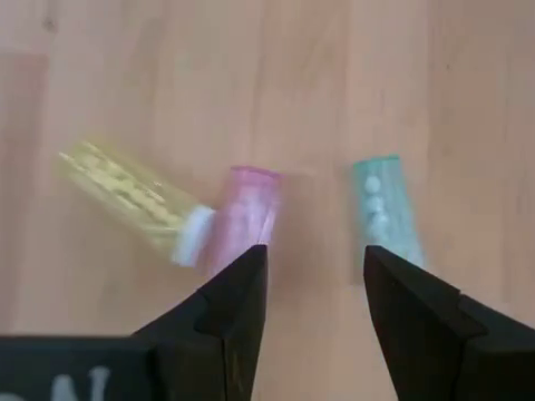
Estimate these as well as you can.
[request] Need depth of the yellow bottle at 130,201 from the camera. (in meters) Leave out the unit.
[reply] 0.16
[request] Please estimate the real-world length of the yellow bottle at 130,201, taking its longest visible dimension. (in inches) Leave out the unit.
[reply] 3
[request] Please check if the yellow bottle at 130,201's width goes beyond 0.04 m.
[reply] Nope
